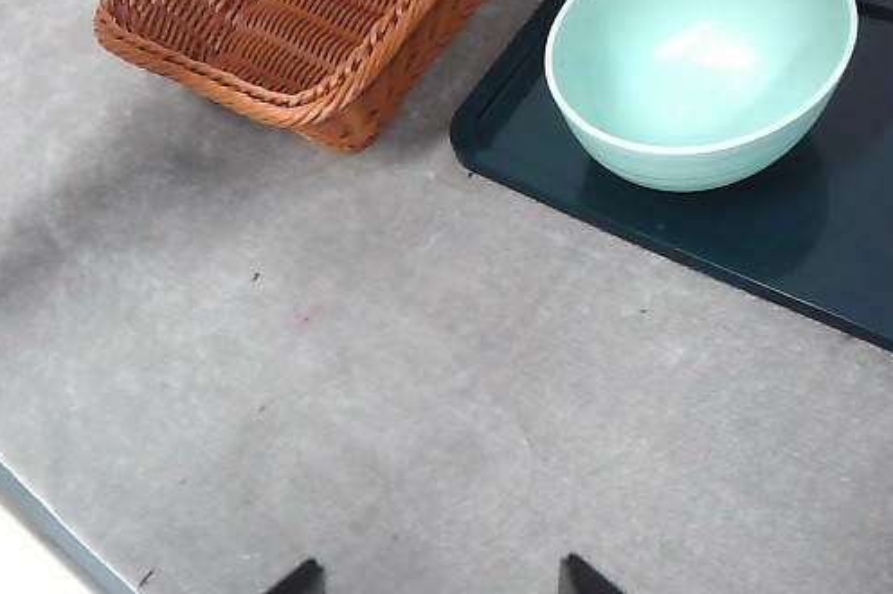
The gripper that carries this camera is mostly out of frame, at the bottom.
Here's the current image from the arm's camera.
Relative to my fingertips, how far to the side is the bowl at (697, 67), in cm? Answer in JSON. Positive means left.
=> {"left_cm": -12.1}
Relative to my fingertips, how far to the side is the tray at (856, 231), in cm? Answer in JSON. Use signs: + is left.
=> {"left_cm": -17.1}
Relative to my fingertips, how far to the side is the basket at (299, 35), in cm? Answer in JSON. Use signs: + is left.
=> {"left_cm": 8.1}
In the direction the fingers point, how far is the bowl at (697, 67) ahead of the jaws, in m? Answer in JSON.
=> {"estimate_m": 0.306}
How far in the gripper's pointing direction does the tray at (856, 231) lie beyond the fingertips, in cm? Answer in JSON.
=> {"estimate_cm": 23.1}
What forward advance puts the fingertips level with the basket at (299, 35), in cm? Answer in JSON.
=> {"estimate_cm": 41.6}
